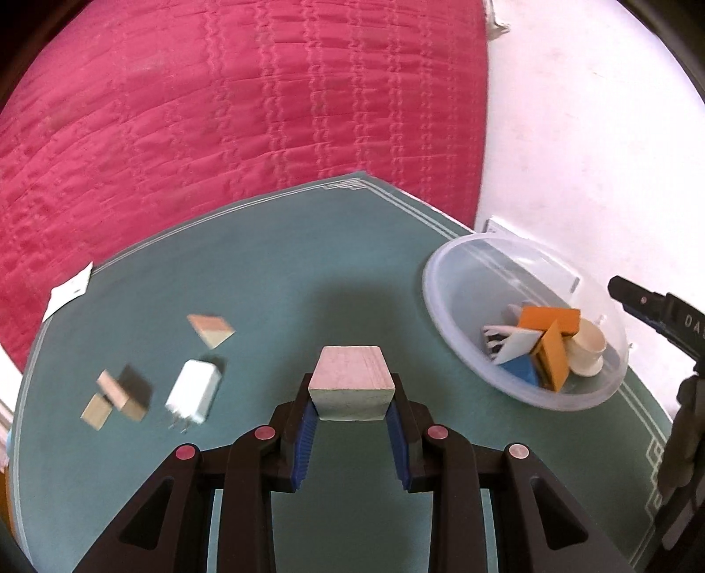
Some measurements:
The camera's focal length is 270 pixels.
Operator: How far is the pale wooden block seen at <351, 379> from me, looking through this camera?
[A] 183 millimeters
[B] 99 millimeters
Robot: B
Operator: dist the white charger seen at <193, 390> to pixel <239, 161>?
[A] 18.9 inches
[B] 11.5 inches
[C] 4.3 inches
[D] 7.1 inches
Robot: A
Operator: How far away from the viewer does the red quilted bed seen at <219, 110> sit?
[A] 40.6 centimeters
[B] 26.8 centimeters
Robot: A
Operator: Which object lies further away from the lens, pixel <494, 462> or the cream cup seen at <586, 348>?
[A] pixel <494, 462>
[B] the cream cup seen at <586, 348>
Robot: B
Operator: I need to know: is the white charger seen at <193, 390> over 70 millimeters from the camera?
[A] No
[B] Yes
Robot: B
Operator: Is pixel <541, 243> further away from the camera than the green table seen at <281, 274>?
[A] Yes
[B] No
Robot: A
